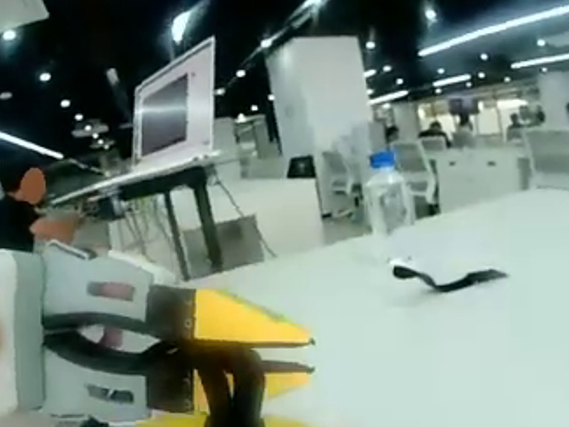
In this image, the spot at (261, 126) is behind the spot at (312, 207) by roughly 10.2ft.
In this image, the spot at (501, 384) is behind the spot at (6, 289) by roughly 0.3ft.
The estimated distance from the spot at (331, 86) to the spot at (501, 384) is 15.7ft.
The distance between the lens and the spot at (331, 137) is 15.1ft.
